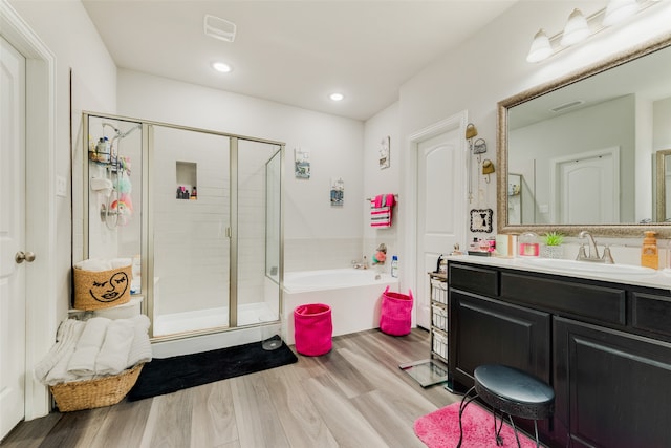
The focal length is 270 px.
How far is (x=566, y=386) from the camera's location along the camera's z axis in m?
1.19

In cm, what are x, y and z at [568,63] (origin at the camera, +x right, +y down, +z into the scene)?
(142, -98, 165)

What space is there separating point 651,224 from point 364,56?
7.67 ft

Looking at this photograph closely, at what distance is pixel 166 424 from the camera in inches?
58.4

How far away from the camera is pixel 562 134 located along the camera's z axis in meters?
1.69

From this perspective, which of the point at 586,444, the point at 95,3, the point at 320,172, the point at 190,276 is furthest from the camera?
the point at 320,172

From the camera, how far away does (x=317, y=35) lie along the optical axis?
7.32 ft

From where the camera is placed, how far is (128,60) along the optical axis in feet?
8.50

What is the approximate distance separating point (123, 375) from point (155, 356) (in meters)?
0.63

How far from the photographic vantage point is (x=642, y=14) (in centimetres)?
136

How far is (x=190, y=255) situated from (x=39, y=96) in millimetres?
1742

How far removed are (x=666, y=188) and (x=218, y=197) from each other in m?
3.26

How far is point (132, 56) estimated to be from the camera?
8.29ft

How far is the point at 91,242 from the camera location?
202 cm

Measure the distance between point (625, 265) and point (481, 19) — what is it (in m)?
1.92

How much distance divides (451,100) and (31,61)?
113 inches

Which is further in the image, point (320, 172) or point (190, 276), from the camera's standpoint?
point (320, 172)

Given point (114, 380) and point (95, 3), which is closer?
point (114, 380)

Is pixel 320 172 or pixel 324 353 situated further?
pixel 320 172

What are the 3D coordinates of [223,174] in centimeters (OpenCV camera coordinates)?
(-117, -51, 282)

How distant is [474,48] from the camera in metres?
2.20

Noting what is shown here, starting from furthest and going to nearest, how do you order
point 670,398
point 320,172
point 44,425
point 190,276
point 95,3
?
point 320,172
point 190,276
point 95,3
point 44,425
point 670,398

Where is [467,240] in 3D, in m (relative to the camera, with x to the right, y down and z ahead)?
(1.11, 0.14, 2.28)
